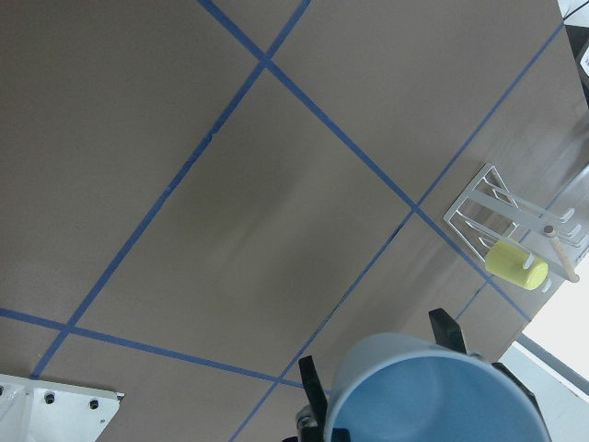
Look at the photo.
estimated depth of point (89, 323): 53 centimeters
